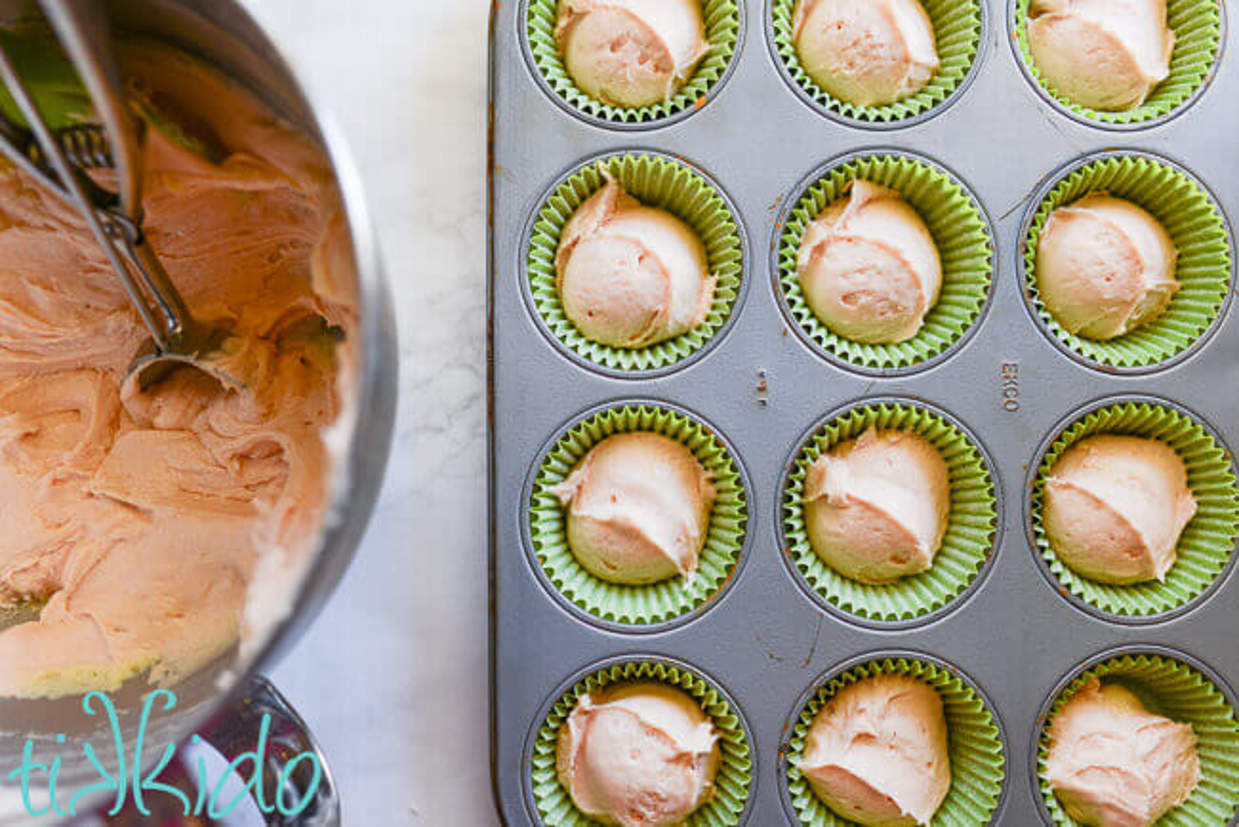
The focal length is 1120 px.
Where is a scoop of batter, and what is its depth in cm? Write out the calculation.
Location: (631, 271)
Endpoints: (568, 220), (694, 326)
Apparent size = √((694 - 568)² + (326 - 220)²) = 165 px
Physical size ≈ 5.2 cm
Depth = focal length · physical size / apparent size = 1120 · 5.2 / 165 = 35.3 cm
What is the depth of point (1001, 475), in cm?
35.4
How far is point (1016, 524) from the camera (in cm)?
35.5
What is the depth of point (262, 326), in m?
0.336
